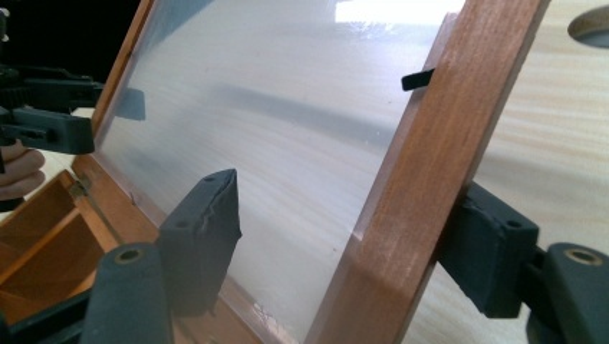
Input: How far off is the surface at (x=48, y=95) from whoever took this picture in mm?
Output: 237 mm.
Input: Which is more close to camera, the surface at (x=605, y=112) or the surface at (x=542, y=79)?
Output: The surface at (x=605, y=112).
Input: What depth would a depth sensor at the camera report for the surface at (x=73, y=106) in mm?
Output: 246 mm.
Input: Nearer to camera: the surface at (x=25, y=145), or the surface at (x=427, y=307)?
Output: The surface at (x=427, y=307).
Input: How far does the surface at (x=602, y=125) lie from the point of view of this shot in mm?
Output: 159 mm.
